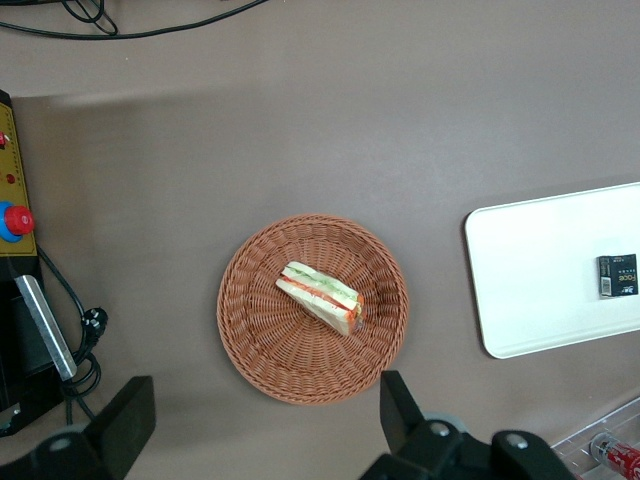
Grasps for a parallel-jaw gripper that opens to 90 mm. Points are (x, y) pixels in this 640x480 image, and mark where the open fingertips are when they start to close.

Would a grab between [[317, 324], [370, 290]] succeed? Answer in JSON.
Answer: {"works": true}

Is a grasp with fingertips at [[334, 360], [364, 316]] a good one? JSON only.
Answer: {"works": false, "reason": "slips"}

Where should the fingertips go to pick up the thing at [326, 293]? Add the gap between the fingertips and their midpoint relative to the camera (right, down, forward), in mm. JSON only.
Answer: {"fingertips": [[326, 325], [354, 283]], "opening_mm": 71, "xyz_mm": [26, 84, 552]}

